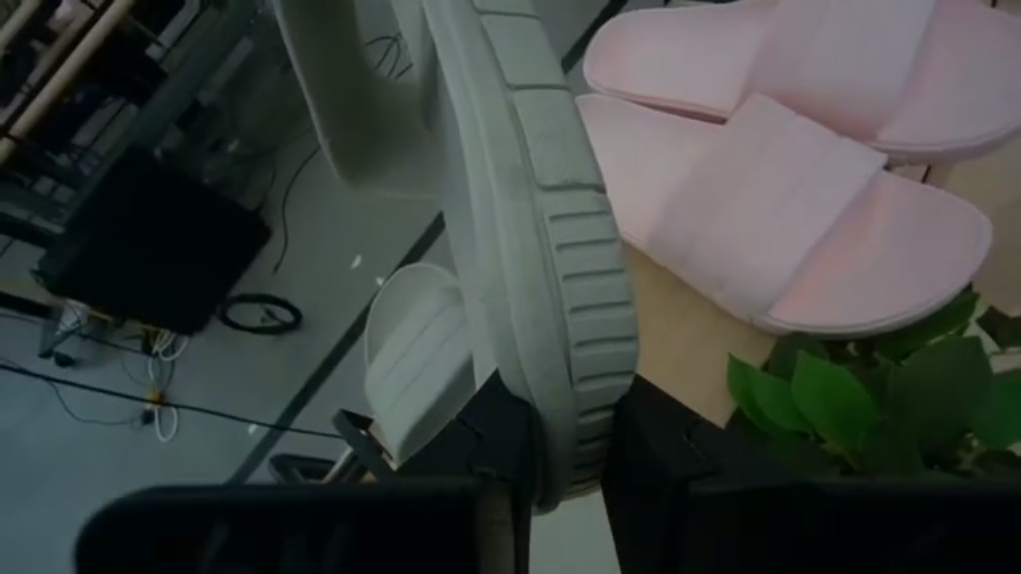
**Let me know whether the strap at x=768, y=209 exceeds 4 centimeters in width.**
yes

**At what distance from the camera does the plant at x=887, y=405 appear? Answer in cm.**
Roughly 20.4 centimeters.

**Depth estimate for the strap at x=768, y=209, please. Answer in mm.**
Around 248 millimeters.

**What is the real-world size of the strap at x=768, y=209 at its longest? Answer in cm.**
Best guess, 9.9 centimeters.

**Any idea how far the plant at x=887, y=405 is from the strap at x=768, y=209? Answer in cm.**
I get 10.0 centimeters.

